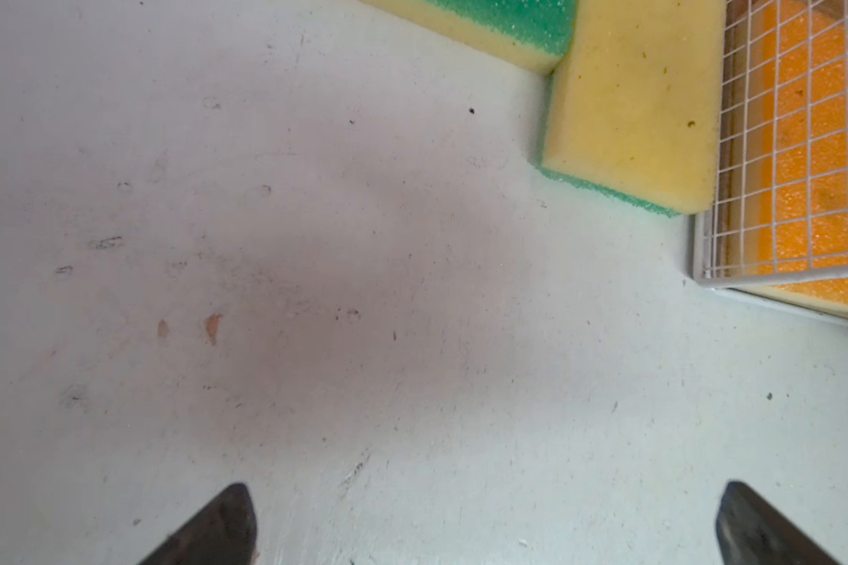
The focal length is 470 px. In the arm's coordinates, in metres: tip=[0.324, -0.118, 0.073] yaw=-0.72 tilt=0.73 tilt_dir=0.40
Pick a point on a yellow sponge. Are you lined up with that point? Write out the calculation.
Yellow sponge: pixel (637, 43)
Spot straight below the gripper: (408, 449)
Gap right in the image ≈ 0.079 m
Gap up in the image ≈ 0.136 m
Image right, in the arm's axes = (cos(yaw), sin(yaw)) = (cos(-0.72), sin(-0.72)) = (0.752, -0.659)
Image up, in the arm's axes = (-sin(yaw), cos(yaw)) = (0.659, 0.752)
Move = gap right × image right + gap up × image up = 0.079 × (0.752, -0.659) + 0.136 × (0.659, 0.752) = (0.149, 0.050) m
New position = tip + move = (0.324, -0.118) + (0.149, 0.050) = (0.473, -0.068) m
Length of the move = √(0.149² + 0.050²) = 0.157 m
Lined up (within 0.02 m)? 0.157 ≥ 0.02, so no
